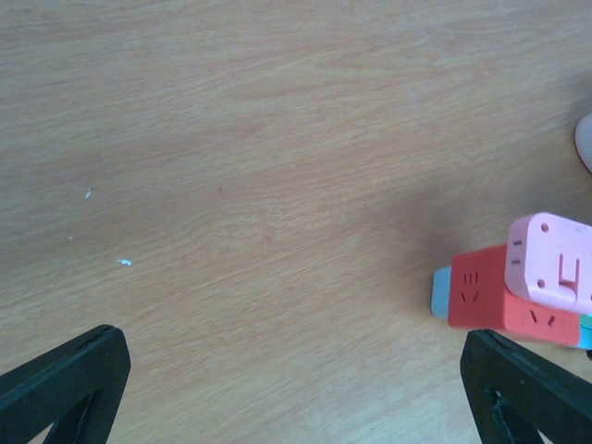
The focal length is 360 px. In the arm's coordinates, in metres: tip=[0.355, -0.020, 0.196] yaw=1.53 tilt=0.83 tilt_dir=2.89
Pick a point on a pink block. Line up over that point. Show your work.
Pink block: at (549, 265)
Going straight down, the gripper lands at: (237, 350)
Offset right in the picture ≈ 0.181 m
Offset up in the picture ≈ 0.052 m
Picture right, in the arm's axes = (cos(yaw), sin(yaw)) = (cos(1.53), sin(1.53)) = (0.041, 0.999)
Picture up, in the arm's axes = (-sin(yaw), cos(yaw)) = (-0.999, 0.041)
Move = offset right * picture right + offset up * picture up = 0.181 * (0.041, 0.999) + 0.052 * (-0.999, 0.041) = (-0.045, 0.183) m
Target = tip + move = (0.355, -0.020) + (-0.045, 0.183) = (0.310, 0.163) m
Length of the move = sqrt((-0.045)^2 + 0.183^2) = 0.188 m
Already lined up (within 0.02 m)? 0.188 >= 0.02, so no
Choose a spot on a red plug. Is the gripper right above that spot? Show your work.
Red plug: at (495, 300)
Going straight down, the gripper lands at: (237, 350)
Offset right in the picture ≈ 0.160 m
Offset up in the picture ≈ 0.034 m
Picture right, in the arm's axes = (cos(yaw), sin(yaw)) = (cos(1.53), sin(1.53)) = (0.041, 0.999)
Picture up, in the arm's axes = (-sin(yaw), cos(yaw)) = (-0.999, 0.041)
Move = offset right * picture right + offset up * picture up = 0.160 * (0.041, 0.999) + 0.034 * (-0.999, 0.041) = (-0.027, 0.161) m
Target = tip + move = (0.355, -0.020) + (-0.027, 0.161) = (0.328, 0.141) m
Length of the move = sqrt((-0.027)^2 + 0.161^2) = 0.163 m
Lined up (within 0.02 m)? 0.163 >= 0.02, so no
